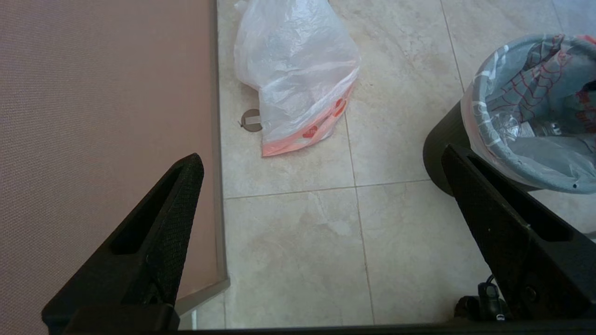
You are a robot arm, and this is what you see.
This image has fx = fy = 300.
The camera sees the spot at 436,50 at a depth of 791 millimetres.
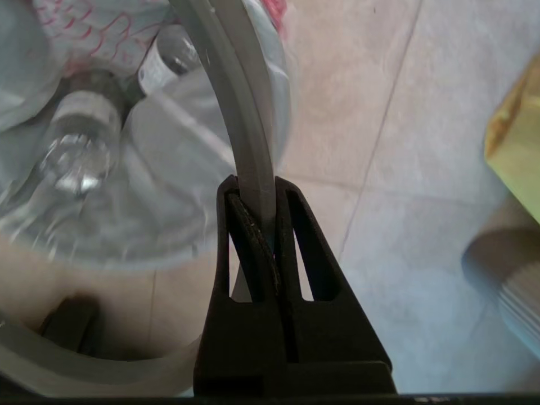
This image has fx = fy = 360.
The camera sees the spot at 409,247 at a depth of 635 millimetres.
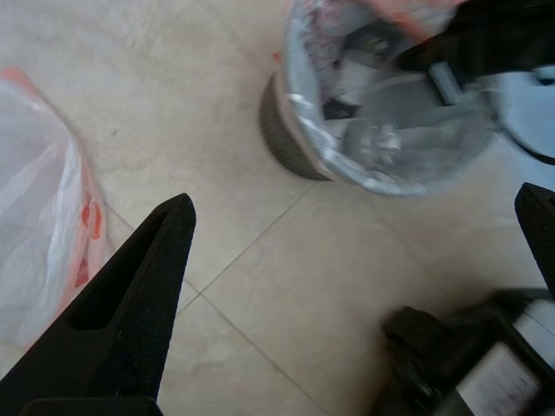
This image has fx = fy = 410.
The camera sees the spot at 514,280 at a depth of 786 millimetres.
